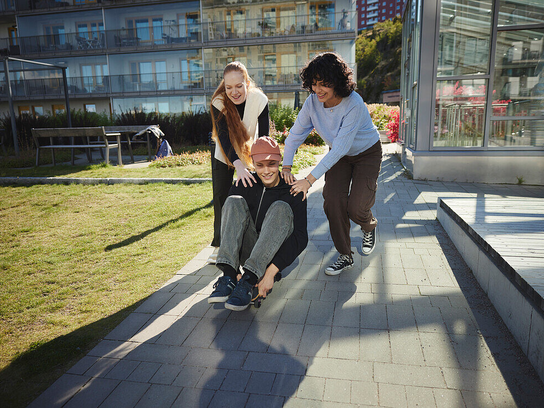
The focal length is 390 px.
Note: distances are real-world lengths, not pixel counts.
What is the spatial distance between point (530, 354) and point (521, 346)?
15cm

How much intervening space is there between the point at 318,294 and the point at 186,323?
3.65 feet

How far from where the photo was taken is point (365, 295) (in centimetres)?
323

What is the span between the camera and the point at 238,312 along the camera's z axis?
307cm

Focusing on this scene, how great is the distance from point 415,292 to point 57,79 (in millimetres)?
33911

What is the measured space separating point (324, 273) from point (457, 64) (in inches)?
256

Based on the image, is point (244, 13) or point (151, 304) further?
point (244, 13)

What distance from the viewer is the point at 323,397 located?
206 cm

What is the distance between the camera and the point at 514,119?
7795mm

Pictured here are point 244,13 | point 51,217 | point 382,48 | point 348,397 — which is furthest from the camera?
point 382,48

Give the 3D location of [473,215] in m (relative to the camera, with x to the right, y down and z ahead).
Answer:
(2.12, 0.13, 4.01)

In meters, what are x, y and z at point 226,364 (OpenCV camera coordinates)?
(-0.27, 0.98, 2.37)

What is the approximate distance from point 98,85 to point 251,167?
31.1 metres

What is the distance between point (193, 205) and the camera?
6.31m

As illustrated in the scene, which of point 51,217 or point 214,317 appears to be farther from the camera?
point 51,217

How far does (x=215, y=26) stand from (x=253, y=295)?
29.6 metres

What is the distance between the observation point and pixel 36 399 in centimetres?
212

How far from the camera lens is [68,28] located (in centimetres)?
3172

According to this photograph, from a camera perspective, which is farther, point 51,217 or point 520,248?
point 51,217

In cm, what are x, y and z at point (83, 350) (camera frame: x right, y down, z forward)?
(-124, 97, 259)

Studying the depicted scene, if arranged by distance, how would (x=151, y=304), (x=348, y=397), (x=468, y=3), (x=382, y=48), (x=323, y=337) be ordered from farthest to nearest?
1. (x=382, y=48)
2. (x=468, y=3)
3. (x=151, y=304)
4. (x=323, y=337)
5. (x=348, y=397)

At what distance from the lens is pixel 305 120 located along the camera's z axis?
3.55 m

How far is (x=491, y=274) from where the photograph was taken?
9.83ft
